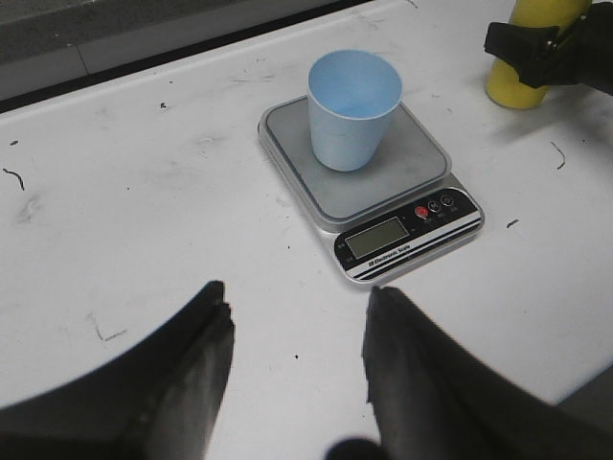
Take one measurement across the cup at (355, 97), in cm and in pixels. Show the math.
Actual size: about 9.9 cm
Opposite edges: (355, 50), (355, 169)
Size in the image = 169 - 50 = 119 px
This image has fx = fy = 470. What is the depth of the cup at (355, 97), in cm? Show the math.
Distance = focal length * actual size / size in the image = 470 * 9.9 / 119 = 39.1 cm
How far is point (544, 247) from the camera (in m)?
0.437
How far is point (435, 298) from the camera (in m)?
0.403
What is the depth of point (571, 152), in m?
0.501
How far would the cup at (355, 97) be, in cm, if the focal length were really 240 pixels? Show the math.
Distance = focal length * actual size / size in the image = 240 * 9.9 / 119 = 20.0 cm
